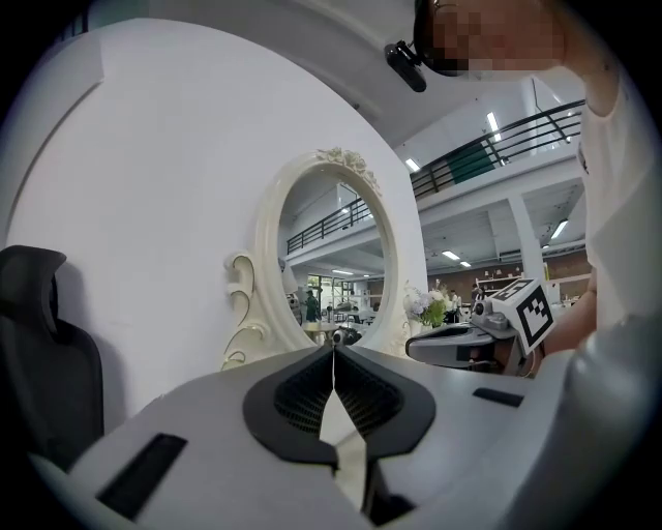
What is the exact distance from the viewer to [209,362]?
0.677 ft

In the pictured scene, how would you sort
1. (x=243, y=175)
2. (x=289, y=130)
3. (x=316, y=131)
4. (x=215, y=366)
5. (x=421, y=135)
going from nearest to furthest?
(x=215, y=366) < (x=243, y=175) < (x=289, y=130) < (x=316, y=131) < (x=421, y=135)

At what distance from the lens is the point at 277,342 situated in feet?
0.90

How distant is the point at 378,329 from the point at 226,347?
1.462ft

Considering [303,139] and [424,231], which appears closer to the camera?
[303,139]

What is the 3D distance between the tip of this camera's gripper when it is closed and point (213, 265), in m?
0.26

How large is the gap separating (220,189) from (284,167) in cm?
16.4

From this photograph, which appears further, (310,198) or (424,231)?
(424,231)

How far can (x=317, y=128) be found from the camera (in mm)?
468

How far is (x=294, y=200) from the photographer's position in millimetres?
369

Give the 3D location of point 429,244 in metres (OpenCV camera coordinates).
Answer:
(2.837, -0.579, 4.005)

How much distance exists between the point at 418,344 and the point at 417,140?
16.566 ft

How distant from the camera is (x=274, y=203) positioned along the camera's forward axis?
0.31 metres

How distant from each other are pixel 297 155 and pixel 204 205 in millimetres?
280

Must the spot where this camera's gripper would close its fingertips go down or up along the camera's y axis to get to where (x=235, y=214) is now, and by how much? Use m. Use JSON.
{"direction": "up", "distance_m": 0.155}

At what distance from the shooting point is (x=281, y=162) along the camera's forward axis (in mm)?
351

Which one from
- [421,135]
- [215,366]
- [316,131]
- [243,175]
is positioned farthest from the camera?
[421,135]

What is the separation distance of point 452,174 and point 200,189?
3.58m

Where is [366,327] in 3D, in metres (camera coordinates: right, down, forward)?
(0.118, 0.204, 0.481)

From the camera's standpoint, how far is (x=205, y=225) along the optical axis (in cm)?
24.3

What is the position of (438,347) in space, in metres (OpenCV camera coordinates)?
(0.128, 0.098, 0.152)

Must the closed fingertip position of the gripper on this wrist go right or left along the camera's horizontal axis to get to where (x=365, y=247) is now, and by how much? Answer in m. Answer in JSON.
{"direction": "right", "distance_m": 0.119}

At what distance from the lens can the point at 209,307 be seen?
228mm

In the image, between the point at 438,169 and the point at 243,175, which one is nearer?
the point at 243,175

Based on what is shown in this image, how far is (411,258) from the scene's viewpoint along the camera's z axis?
711 mm

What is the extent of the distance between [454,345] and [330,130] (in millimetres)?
752

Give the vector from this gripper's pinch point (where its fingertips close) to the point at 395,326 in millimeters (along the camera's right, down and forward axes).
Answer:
(229, 171, 412)
